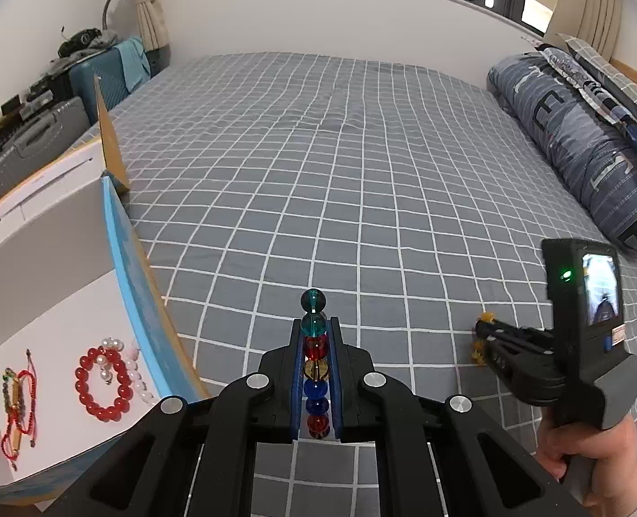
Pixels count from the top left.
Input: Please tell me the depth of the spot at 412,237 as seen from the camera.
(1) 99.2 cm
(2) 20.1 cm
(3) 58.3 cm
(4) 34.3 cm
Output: 4
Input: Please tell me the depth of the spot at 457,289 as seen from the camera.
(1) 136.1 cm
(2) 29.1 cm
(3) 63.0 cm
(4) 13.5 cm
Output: 2
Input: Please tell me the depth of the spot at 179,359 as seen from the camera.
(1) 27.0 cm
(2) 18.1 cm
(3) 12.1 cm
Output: 2
